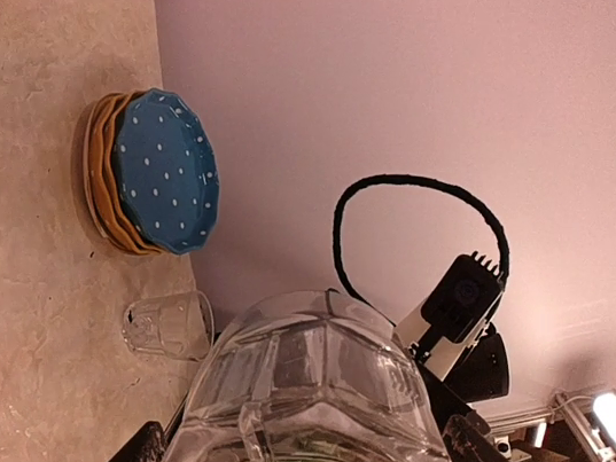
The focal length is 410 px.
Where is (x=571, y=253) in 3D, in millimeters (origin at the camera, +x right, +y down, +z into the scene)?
(518, 42, 680)

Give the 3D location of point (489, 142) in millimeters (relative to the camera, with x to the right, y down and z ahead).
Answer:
(316, -155, 650)

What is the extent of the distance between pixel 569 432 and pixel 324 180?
0.76 meters

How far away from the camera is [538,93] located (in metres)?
0.62

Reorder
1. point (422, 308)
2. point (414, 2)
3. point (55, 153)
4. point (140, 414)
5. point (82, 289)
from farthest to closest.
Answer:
1. point (414, 2)
2. point (140, 414)
3. point (82, 289)
4. point (55, 153)
5. point (422, 308)

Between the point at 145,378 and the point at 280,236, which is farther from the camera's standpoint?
the point at 280,236

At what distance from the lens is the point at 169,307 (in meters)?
0.56

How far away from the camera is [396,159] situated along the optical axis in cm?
67.2

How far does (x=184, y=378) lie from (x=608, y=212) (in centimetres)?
83.6

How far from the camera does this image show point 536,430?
77.5 centimetres

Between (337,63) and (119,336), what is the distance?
53.3 cm

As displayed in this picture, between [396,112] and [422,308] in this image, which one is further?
[396,112]

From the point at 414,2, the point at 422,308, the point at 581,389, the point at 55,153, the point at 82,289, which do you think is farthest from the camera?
the point at 581,389

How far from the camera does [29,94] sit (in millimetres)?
299

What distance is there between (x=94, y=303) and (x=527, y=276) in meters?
0.72

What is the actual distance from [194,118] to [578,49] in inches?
27.24

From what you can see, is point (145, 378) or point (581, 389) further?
point (581, 389)

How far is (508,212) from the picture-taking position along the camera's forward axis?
674 mm

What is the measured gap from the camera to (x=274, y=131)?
0.68 m

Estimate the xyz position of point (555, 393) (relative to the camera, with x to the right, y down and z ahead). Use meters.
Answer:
(0.569, 0.367, 0.755)

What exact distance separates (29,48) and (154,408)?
447mm

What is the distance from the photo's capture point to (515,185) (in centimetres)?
66.2

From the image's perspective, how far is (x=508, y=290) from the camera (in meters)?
0.71
